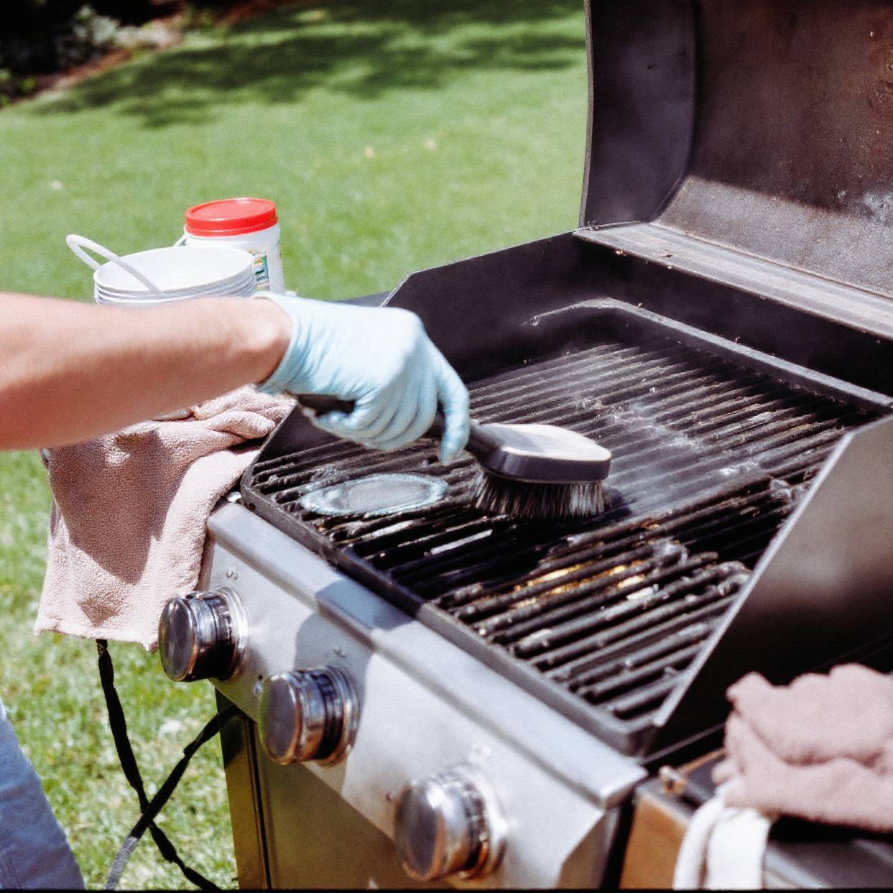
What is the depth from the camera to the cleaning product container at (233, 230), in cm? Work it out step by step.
Opposite edges: (176, 244), (279, 244)
True size across the line of sight ≈ 18.9 cm
Size in the image = 279 − 176 = 103 px
Focal length ≈ 1180 px
Distance from the camera = focal length × true size ÷ size in the image = 1180 × 18.9 ÷ 103 = 216.5 cm
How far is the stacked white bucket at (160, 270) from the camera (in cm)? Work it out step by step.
Opposite edges: (70, 249), (254, 263)
True size across the line of sight ≈ 30.4 cm
Size in the image = √((254 − 70)² + (263 − 249)²) = 185 px
Distance from the camera = focal length × true size ÷ size in the image = 1180 × 30.4 ÷ 185 = 193.9 cm
